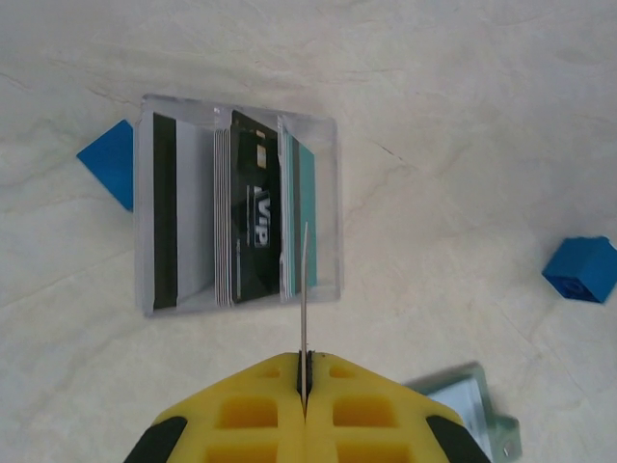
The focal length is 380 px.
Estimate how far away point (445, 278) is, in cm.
27.7
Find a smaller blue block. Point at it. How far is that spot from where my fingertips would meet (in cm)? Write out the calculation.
Where the fingertips would meet: pixel (306, 376), depth ≈ 9.3 cm
Smaller blue block: pixel (581, 270), depth ≈ 26.8 cm
Ahead = object depth - fingertip depth = 26.8 - 9.3 = 17.5 cm
Right of the fingertips ≈ 19.9 cm
Down from the fingertips ≈ -0.8 cm
Straight-line distance = √(ahead² + right² + down²) = √(17.5² + 19.9² + (-0.8)²) = 26.5 cm
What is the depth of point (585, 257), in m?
0.274
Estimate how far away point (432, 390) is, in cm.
27.0
